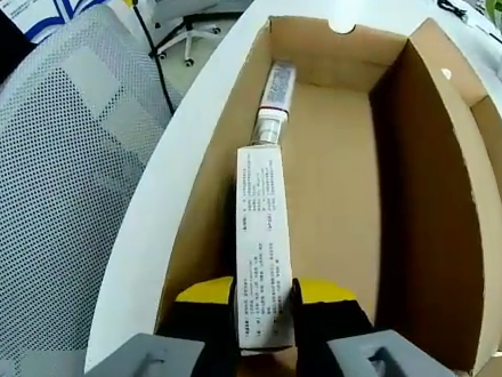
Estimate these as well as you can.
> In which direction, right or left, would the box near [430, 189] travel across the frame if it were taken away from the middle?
Right
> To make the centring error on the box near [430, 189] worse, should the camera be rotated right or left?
Left
